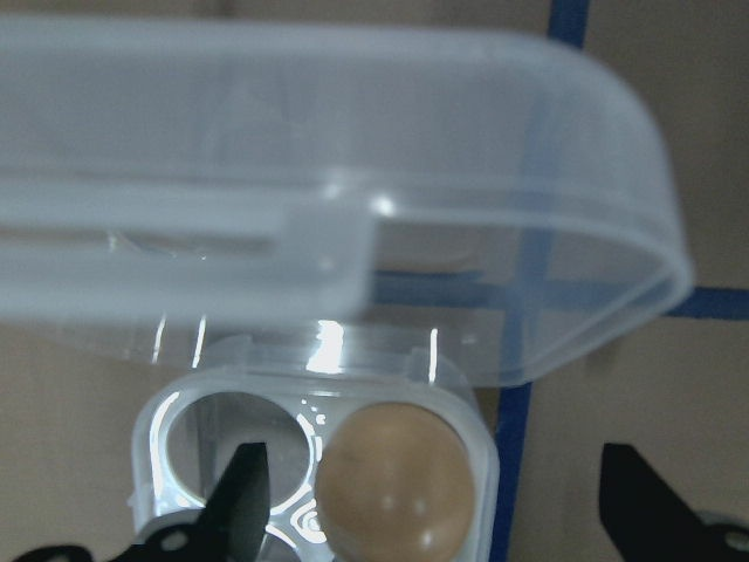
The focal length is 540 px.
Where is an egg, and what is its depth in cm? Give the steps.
Location: (393, 482)
Edge pixels: (316, 482), (473, 482)
Apparent size = 473 − 316 = 157 px
Physical size ≈ 3.9 cm
Distance from the camera = focal length × physical size / apparent size = 540 × 3.9 / 157 = 13.4 cm
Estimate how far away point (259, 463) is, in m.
0.13
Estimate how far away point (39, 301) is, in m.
0.18
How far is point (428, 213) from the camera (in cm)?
16.5
